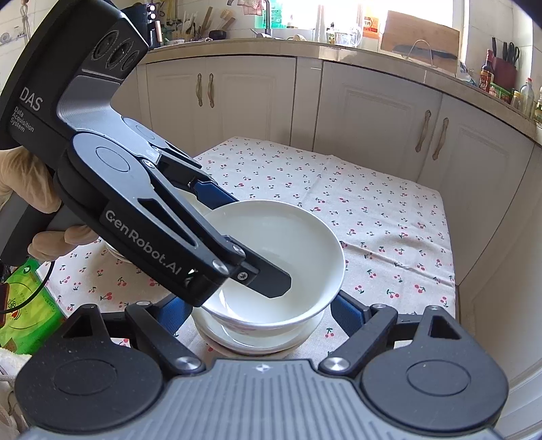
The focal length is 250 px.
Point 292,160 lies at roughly 549 millimetres from the camera.
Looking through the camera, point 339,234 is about 362 millimetres away.
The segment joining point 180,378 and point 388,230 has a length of 387 millimetres.
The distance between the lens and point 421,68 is 463 millimetres.
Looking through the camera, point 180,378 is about 50 millimetres away.
